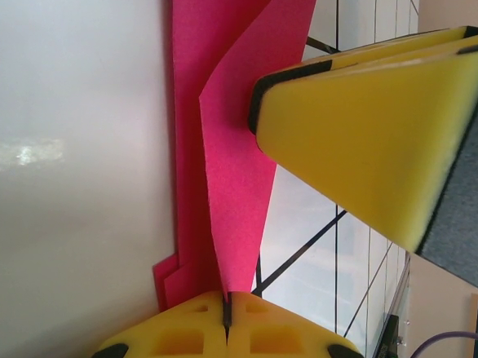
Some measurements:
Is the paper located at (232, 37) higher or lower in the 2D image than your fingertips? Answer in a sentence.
In the 2D image, the paper located at (232, 37) appears higher than the fingertips.
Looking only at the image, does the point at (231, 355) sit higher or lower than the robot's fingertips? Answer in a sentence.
The point at (231, 355) is lower in the image.
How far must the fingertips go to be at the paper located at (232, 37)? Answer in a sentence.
That's about 7.7 centimetres.
